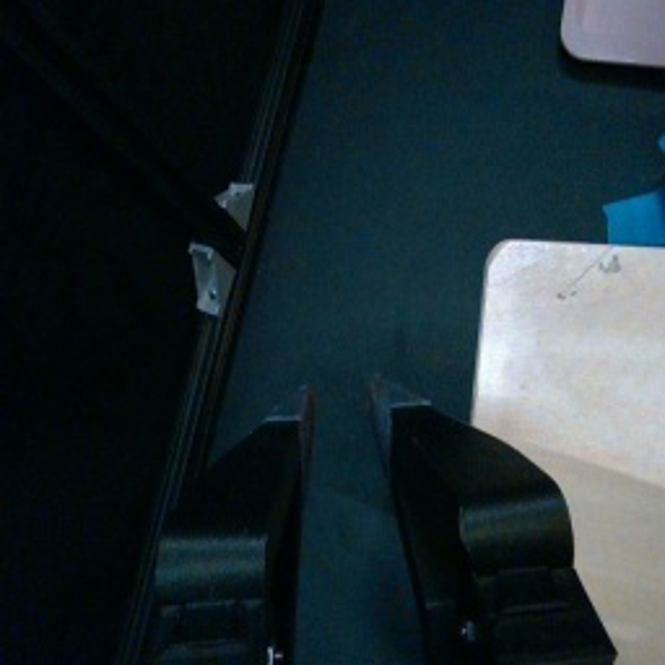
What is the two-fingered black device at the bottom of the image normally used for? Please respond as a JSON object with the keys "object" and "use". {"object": "gripper", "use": "grasping and holding objects"}
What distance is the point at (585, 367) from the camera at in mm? 113
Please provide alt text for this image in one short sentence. A black two-fingered gripper points over a dark surface beside a pale, round-cornered board.
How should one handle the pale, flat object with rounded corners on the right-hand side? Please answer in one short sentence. It should be grasped securely by an edge and kept level while it is lifted.
